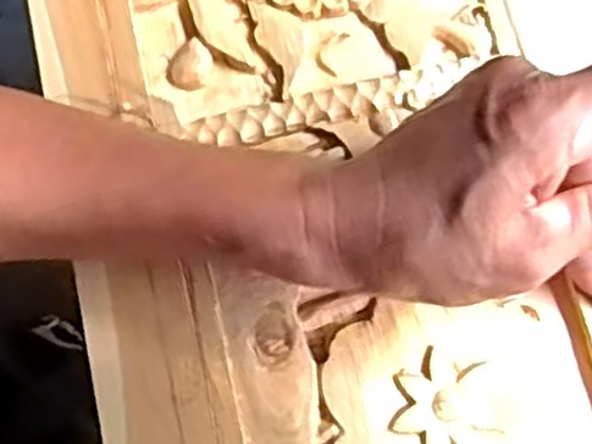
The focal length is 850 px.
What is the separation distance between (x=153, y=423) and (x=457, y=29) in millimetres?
219

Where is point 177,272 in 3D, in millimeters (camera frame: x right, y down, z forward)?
(-50, 21, 360)

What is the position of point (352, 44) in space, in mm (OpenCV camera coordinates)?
(26, -82, 391)

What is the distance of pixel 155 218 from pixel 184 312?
6.7 centimetres

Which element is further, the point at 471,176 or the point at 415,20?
the point at 415,20

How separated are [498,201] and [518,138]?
2.2 centimetres

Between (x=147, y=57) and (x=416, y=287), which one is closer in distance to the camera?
(x=416, y=287)

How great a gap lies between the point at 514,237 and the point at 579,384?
99 millimetres

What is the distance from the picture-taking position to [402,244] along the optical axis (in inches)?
11.39

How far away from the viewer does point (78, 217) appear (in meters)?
0.307

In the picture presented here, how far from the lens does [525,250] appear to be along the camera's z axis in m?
0.284

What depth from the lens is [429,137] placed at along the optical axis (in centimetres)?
29.4

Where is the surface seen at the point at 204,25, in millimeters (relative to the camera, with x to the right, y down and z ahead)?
(-42, -90, 390)

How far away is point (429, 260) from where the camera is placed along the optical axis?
28.9 centimetres

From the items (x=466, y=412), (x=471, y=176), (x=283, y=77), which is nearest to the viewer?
(x=471, y=176)

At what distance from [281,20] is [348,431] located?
187 millimetres

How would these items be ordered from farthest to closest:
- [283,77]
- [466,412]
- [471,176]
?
[283,77]
[466,412]
[471,176]

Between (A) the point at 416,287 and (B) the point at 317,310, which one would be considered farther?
(B) the point at 317,310

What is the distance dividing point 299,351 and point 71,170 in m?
0.119

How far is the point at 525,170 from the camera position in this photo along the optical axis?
0.907 feet

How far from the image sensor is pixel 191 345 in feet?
1.162

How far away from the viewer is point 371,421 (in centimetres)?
34.4

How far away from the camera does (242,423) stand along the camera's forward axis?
1.134ft
